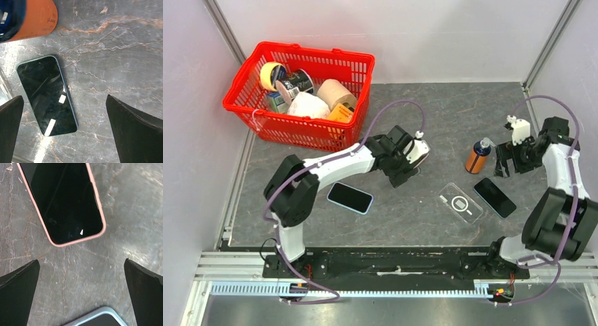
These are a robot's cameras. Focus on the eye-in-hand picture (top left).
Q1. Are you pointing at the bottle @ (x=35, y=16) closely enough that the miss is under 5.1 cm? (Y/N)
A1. N

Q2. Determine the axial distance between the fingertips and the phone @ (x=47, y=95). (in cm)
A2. about 5.8 cm

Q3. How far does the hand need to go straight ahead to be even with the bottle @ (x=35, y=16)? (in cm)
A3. about 3.2 cm

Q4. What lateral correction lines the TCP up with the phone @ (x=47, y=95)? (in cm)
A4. left by 3.0 cm

